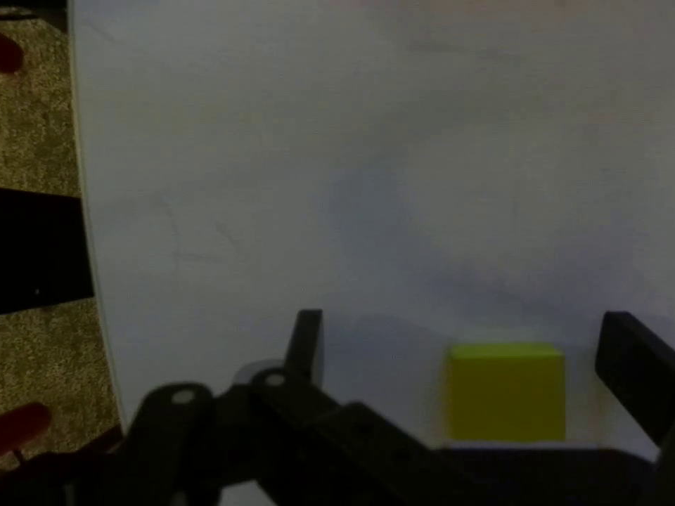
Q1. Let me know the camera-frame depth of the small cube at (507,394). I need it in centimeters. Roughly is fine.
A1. 16 centimeters

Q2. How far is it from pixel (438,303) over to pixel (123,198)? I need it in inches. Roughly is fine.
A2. 4 inches

